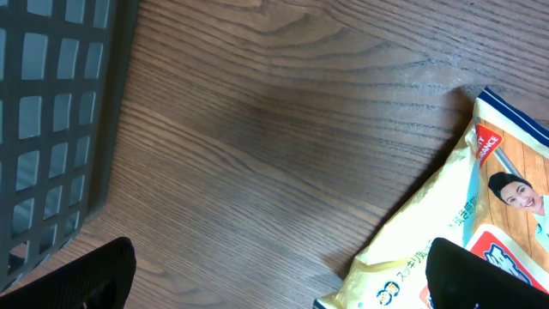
Question: By how much, and which way, is the snack bag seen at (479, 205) off to the side of the gripper (mm)? Answer in JSON. Positive means right.
Answer: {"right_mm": 134}

Question: After going 190 mm forward, am I still short of the snack bag? Answer in JSON.
Answer: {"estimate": false}

